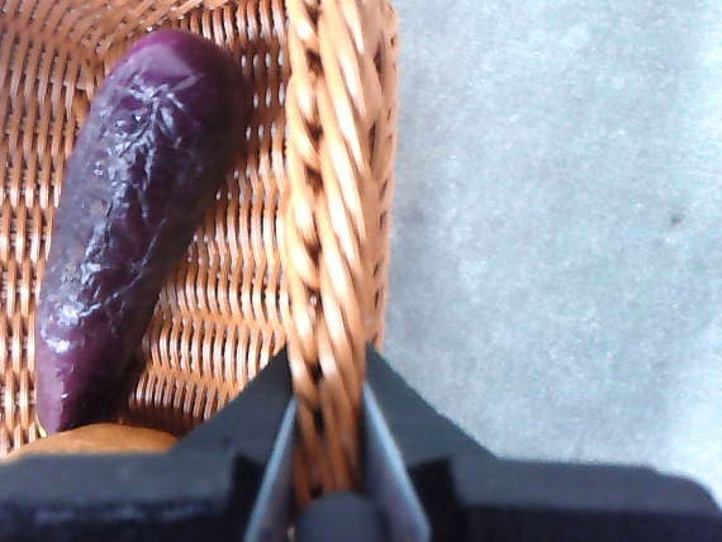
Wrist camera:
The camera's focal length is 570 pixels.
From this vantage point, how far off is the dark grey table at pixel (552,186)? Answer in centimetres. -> 22.5
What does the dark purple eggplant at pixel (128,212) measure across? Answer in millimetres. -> 44
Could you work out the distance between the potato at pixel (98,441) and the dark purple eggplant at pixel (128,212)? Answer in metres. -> 0.077
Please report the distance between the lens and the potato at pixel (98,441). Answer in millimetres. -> 190
